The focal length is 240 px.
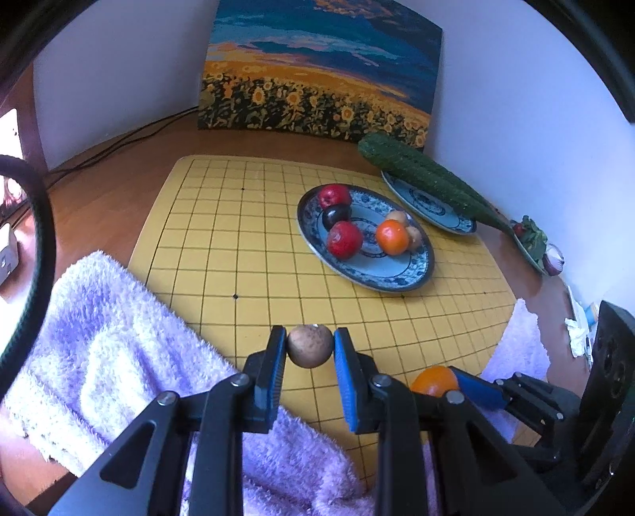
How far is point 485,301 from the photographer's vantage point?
0.773 feet

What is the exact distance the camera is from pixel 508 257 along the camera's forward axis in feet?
1.10

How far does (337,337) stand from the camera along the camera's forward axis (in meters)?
0.11

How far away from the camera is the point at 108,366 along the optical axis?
0.10 metres

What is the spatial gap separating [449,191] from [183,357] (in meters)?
0.37

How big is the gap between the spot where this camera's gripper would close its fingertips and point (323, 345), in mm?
22

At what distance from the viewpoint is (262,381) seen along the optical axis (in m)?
0.08

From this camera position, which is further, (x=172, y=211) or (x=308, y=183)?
(x=308, y=183)

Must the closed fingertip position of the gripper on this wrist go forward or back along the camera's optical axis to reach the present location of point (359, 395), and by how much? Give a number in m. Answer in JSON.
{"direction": "back", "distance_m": 0.058}

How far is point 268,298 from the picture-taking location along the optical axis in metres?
0.17

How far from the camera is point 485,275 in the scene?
26.9 centimetres

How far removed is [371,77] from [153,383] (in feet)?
1.83

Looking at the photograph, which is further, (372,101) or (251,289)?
(372,101)

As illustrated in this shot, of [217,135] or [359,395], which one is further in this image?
[217,135]

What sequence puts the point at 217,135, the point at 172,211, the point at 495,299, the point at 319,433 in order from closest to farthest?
the point at 319,433
the point at 172,211
the point at 495,299
the point at 217,135

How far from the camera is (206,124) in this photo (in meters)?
0.34

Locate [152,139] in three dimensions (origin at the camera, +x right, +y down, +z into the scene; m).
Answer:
(-0.256, -0.217, 0.300)

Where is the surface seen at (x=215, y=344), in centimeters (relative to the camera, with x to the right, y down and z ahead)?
(-5.8, 4.7, 14.2)

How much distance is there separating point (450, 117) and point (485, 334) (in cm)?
54.8

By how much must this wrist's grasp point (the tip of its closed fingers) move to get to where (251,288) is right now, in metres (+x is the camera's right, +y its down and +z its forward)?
(-0.040, -0.022, 0.045)

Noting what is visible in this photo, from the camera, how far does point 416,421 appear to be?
5.6cm

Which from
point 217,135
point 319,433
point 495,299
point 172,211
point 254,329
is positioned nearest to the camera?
point 319,433

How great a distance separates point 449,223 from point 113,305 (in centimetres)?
40.1

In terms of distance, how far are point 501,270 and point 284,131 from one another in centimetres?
44.1

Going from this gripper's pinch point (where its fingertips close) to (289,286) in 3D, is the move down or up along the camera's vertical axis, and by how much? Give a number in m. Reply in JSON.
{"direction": "up", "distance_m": 0.022}

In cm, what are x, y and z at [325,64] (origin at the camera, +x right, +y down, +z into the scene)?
(3.3, -37.9, 32.7)

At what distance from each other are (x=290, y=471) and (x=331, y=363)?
77 mm
